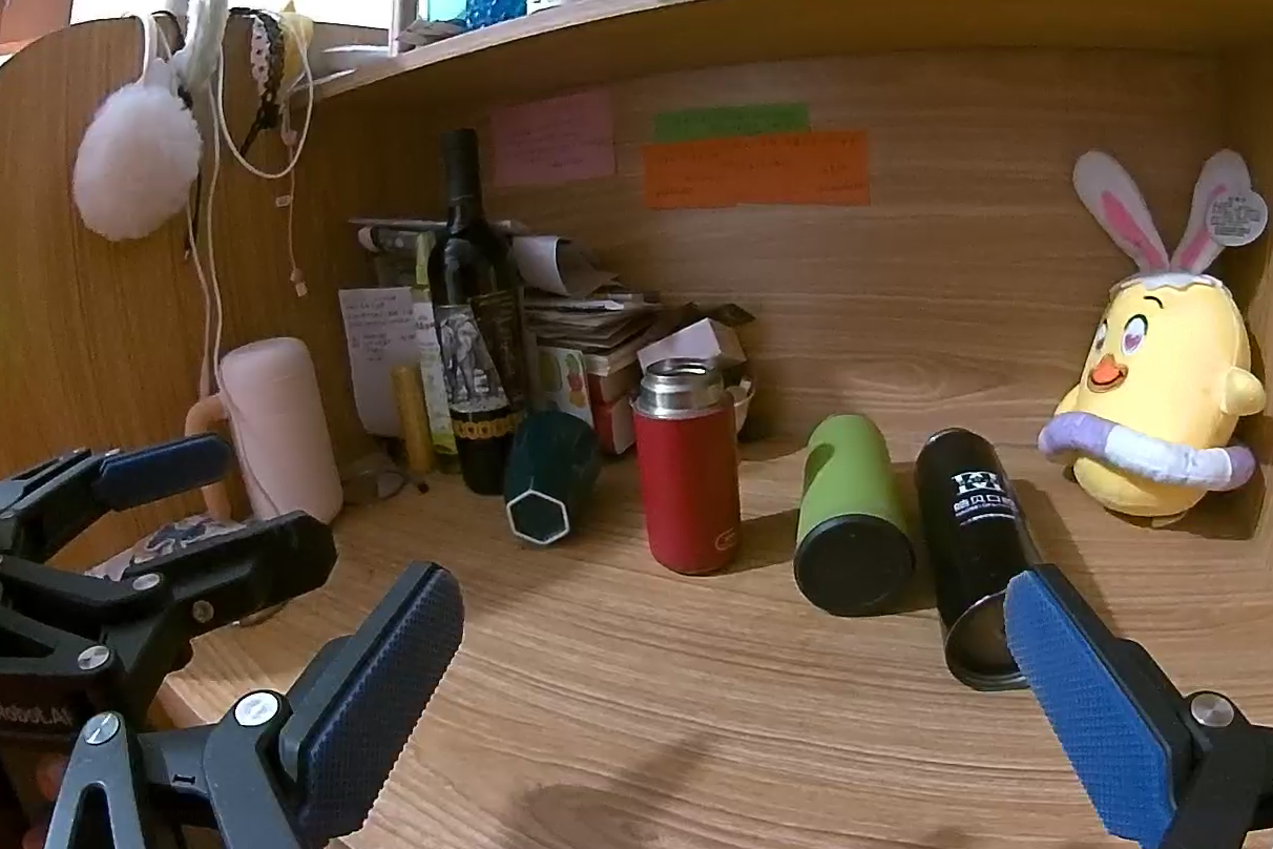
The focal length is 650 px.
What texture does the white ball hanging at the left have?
Fluffy
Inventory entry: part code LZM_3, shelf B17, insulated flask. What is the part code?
LZM_3
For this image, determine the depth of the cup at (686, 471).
377 mm
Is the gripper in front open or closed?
It is open.
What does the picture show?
A robot gripper with blue pads reaches over a wooden desk holding several bottles and tumblers, a yellow plush toy with bunny ears, and a stack of papers and books.
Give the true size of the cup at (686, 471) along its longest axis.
135 mm
